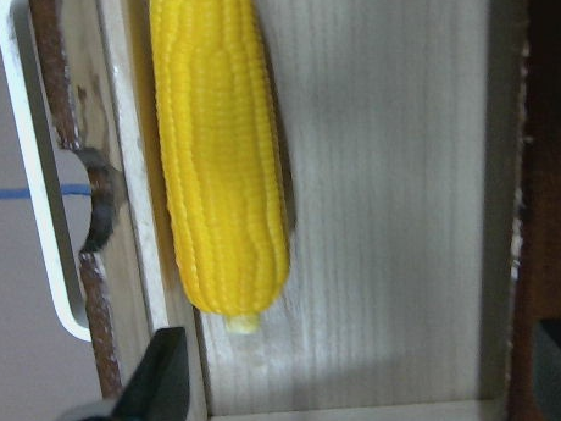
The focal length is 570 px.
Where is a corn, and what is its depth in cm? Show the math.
Position in the image: (215, 101)
Edges: (157, 107), (270, 95)
Size in the image = sqrt((270 - 157)**2 + (107 - 95)**2) = 114 px
Real size ~ 4.1 cm
Depth = focal length * real size / size in the image = 570 * 4.1 / 114 = 20.5 cm
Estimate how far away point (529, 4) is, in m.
0.184
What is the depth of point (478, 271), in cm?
25.8
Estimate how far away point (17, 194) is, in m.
0.409
